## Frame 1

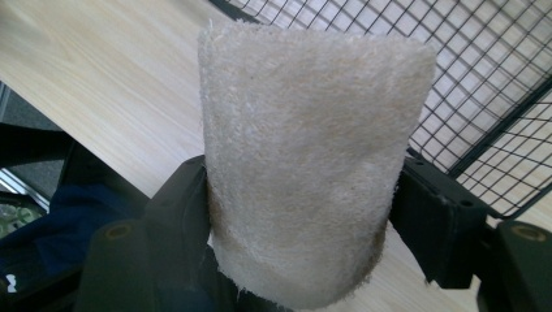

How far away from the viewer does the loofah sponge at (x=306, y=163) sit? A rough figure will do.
6 cm.
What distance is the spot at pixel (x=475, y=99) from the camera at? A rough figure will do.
21 cm.
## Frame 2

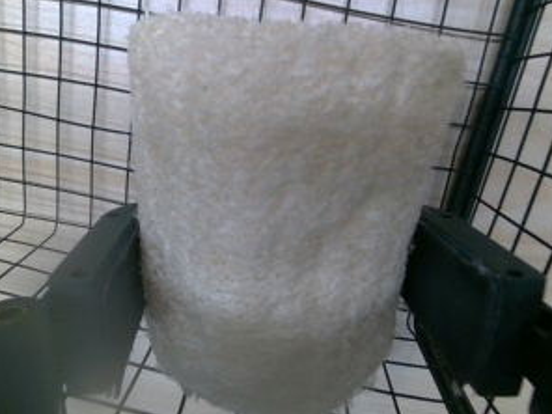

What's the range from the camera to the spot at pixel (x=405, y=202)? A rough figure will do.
7 cm.
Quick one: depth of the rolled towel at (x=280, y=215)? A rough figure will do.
6 cm.
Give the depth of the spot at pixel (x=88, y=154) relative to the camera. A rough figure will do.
14 cm.
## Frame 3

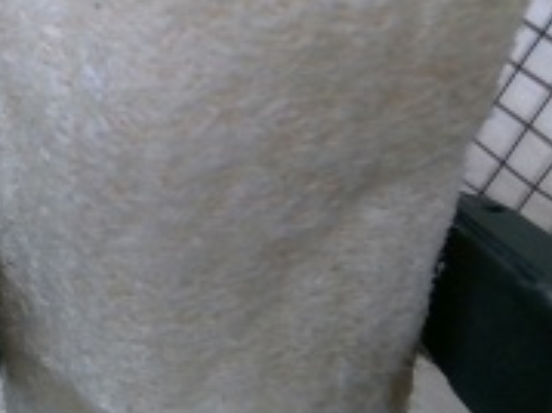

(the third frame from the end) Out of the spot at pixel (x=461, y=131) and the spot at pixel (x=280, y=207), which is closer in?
The spot at pixel (x=280, y=207).
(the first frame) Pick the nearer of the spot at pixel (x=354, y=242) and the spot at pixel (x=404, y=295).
The spot at pixel (x=354, y=242).
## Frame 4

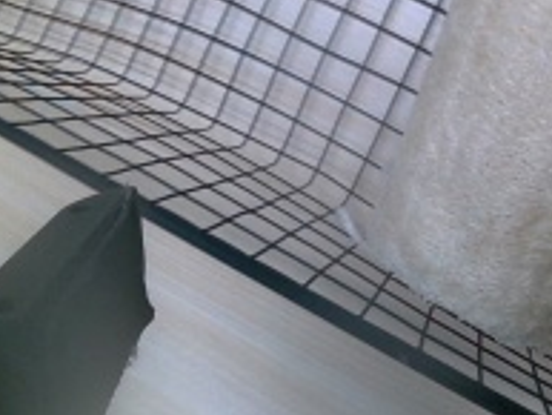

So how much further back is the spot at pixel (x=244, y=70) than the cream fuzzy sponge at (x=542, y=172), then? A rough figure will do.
9 cm.
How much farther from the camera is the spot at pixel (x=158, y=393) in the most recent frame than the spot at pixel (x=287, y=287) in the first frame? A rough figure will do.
15 cm.
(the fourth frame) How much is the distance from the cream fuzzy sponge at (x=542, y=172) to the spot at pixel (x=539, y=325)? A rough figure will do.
3 cm.
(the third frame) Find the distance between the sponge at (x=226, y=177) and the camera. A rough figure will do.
6 cm.
